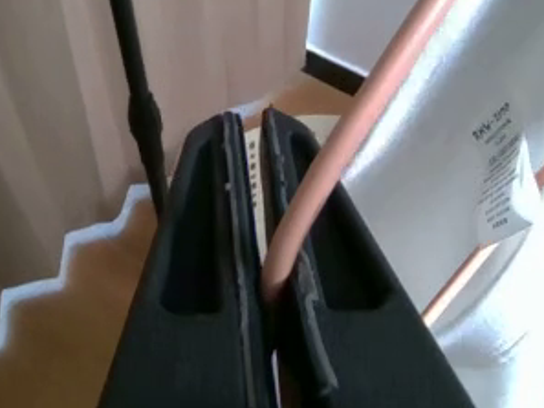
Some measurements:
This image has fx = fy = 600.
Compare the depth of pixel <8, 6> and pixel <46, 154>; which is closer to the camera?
Looks like pixel <8, 6>.
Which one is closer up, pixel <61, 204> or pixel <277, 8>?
That would be pixel <61, 204>.
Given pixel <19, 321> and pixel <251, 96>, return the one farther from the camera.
The farther one is pixel <251, 96>.
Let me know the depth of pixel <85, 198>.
4.4 ft.
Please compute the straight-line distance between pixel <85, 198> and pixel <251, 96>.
Just about 1.8 ft.
